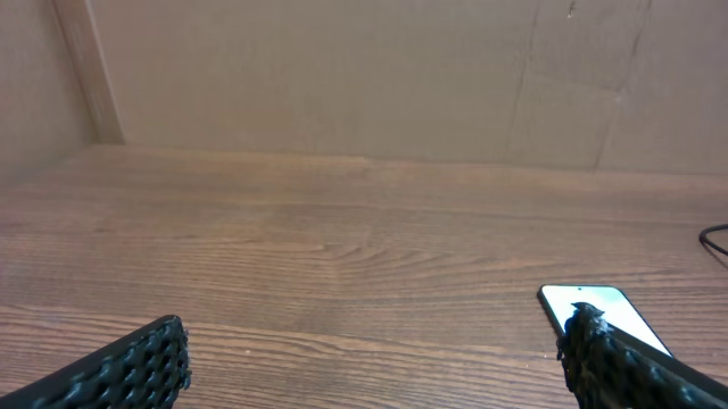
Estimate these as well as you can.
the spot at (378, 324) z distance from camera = 313 mm
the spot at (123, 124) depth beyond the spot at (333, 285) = 286 mm
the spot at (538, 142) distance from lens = 584 mm
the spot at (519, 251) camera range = 400 mm
